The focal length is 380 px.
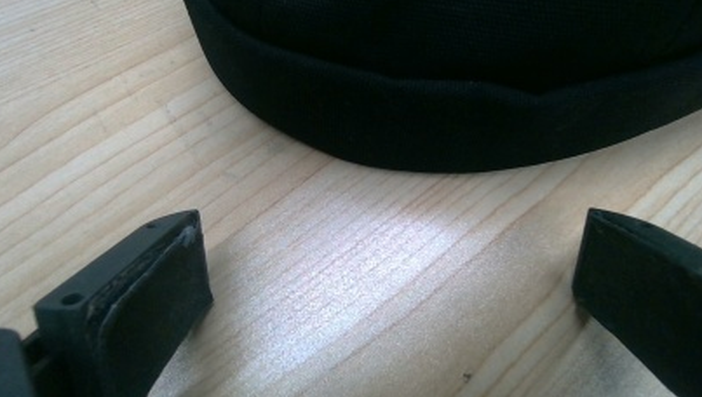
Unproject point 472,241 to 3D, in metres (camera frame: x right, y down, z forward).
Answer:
(0.034, 0.012, 0.107)

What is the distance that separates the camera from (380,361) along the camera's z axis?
0.09 m

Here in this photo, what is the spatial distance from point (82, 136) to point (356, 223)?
92mm

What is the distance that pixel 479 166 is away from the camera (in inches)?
4.43

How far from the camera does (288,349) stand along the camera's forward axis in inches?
3.71

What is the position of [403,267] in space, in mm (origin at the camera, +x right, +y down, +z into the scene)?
(14, 19, 103)

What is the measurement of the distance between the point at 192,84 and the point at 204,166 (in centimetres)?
3.4

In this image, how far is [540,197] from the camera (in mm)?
112

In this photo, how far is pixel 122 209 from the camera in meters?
0.11

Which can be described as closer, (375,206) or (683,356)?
(683,356)

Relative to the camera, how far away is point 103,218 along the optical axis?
0.11 metres

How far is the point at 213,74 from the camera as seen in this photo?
0.431 ft

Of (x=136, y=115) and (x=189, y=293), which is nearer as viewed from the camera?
(x=189, y=293)

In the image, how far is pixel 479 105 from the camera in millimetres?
92

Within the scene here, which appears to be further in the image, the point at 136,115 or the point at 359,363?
the point at 136,115

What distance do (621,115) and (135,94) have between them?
0.15 metres

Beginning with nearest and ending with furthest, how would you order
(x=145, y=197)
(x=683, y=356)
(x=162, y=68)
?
(x=683, y=356) → (x=145, y=197) → (x=162, y=68)

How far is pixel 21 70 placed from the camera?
0.435ft

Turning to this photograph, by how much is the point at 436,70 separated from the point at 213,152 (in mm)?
71

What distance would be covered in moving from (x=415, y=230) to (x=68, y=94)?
0.408ft

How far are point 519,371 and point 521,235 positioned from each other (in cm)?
3.6

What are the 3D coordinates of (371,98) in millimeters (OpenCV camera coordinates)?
(5, -25, 94)

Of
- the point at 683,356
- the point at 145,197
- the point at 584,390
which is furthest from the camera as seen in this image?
the point at 145,197
